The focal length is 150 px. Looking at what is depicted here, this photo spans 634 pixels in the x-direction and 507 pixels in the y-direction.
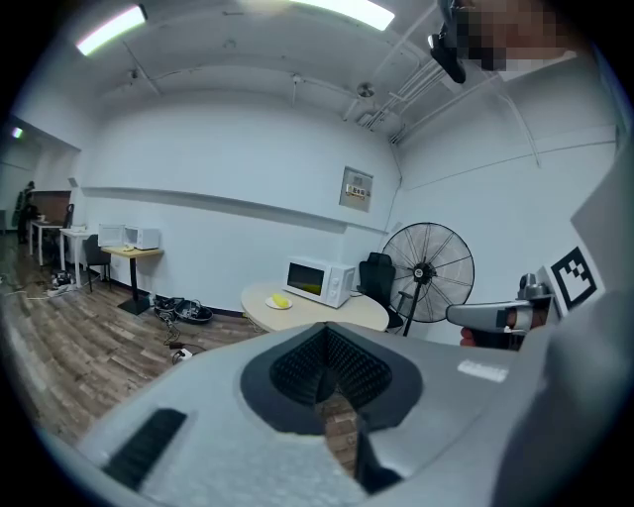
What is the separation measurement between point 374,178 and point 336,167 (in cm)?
58.5

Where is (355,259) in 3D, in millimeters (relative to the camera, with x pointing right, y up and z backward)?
(473, -113, -1976)

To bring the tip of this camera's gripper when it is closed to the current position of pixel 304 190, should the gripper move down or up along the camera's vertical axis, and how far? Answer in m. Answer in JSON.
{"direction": "up", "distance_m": 0.771}

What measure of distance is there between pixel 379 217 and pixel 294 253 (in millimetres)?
1261

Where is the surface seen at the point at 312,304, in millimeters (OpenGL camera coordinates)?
(-45, -324, -880)

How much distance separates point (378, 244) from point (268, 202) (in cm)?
154.6

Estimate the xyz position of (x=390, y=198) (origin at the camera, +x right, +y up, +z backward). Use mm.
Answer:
(1035, 777, -2000)

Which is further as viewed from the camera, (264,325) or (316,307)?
(316,307)

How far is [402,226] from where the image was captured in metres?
1.885

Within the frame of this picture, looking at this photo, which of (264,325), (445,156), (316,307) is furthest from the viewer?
(445,156)

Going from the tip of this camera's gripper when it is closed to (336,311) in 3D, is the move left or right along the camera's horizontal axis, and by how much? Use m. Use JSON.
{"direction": "right", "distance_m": 0.087}

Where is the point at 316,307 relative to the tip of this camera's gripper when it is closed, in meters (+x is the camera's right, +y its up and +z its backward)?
(-0.028, -0.277, -0.738)

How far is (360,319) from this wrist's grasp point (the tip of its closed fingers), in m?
0.770

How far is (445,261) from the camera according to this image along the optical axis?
894mm

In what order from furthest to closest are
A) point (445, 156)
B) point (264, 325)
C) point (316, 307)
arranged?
point (445, 156) → point (316, 307) → point (264, 325)

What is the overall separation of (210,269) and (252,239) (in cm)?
65.4

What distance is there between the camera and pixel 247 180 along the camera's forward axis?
58.84 inches

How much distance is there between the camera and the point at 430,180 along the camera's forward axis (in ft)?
4.890

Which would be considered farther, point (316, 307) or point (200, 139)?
point (200, 139)

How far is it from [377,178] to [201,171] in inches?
89.21

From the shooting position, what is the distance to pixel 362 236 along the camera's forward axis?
197.0 centimetres

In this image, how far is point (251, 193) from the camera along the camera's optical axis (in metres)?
1.520

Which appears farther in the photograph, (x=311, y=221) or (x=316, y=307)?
(x=311, y=221)

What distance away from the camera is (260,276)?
1.757 m

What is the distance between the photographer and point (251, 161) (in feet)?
4.862

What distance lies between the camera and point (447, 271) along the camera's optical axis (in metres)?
0.879

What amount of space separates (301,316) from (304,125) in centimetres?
215.8
